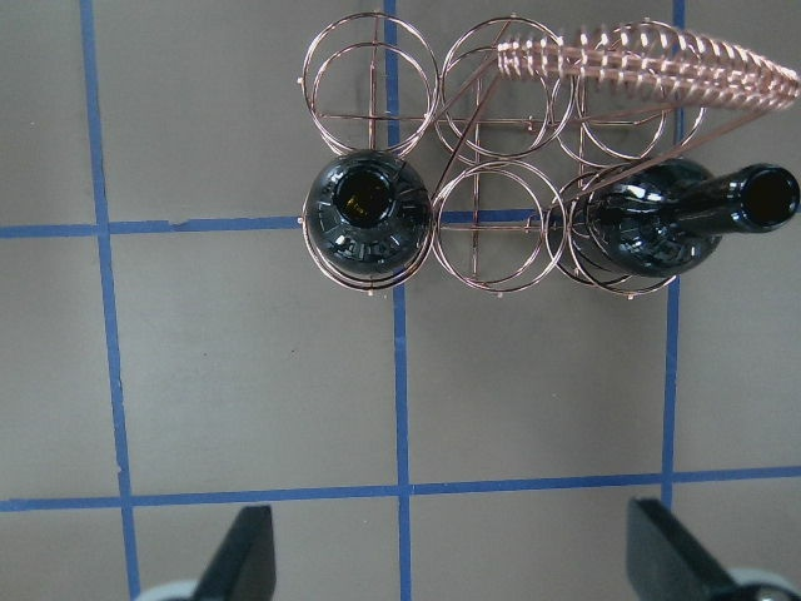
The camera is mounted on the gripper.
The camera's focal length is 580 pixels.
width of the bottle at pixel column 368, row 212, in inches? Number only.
2.9
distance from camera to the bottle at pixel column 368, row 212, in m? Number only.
0.234
